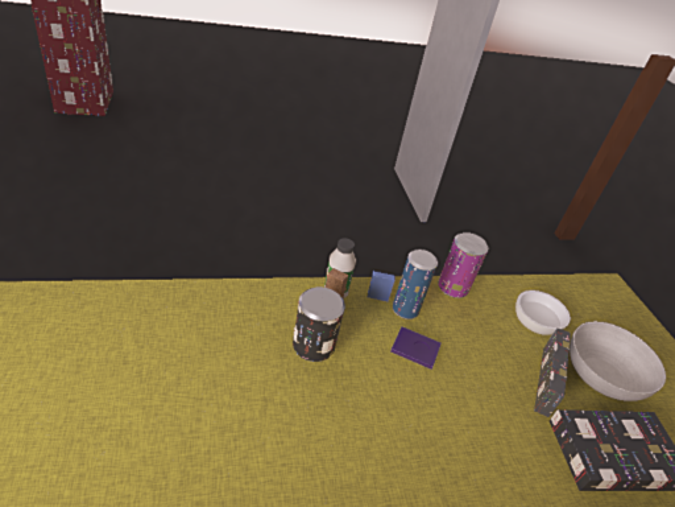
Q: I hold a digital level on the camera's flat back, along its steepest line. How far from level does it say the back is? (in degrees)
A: 51°
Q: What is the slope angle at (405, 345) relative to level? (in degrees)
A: 1°
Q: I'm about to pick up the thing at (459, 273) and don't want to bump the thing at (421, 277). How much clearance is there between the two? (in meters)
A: 0.08 metres
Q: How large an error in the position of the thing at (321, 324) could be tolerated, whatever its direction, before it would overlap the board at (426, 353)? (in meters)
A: 0.10 metres
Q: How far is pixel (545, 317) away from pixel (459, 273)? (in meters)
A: 0.20 metres
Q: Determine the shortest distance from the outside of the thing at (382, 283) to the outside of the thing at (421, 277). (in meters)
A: 0.01 metres
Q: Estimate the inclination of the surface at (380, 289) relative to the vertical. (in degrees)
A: 0°
